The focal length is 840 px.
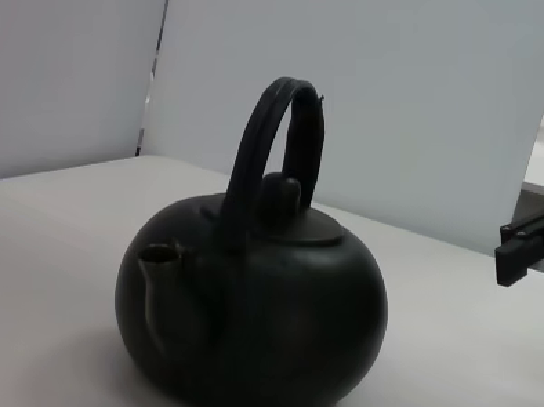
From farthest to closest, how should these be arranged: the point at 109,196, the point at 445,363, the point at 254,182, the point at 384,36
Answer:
the point at 384,36 > the point at 109,196 > the point at 445,363 > the point at 254,182

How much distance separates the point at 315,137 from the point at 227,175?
47.3 centimetres

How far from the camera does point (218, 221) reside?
1.228ft

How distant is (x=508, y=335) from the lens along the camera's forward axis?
1.931 ft

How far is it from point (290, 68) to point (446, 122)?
6.63 inches

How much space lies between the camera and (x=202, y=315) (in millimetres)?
353

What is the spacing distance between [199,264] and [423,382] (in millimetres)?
181

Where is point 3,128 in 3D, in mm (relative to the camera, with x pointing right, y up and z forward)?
(-220, 62, 702)

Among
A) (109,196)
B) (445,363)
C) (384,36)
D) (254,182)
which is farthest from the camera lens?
(384,36)

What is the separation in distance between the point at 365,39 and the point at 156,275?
0.55 metres

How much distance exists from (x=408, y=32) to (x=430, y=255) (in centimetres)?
22.0

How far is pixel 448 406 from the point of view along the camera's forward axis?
45.8 centimetres

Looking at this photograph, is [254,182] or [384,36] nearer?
[254,182]

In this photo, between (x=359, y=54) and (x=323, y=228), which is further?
(x=359, y=54)

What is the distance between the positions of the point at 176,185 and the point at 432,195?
0.829 ft

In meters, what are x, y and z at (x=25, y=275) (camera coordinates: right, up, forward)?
(-0.148, -0.043, 0.518)

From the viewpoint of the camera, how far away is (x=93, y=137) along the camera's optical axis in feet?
2.73

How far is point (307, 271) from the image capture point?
1.236 ft

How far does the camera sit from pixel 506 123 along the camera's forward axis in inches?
31.15

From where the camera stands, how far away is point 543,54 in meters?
0.77

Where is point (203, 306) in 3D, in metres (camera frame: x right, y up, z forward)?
(-0.028, -0.043, 0.354)

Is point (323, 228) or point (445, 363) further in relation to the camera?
point (445, 363)

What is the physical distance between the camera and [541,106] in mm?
779
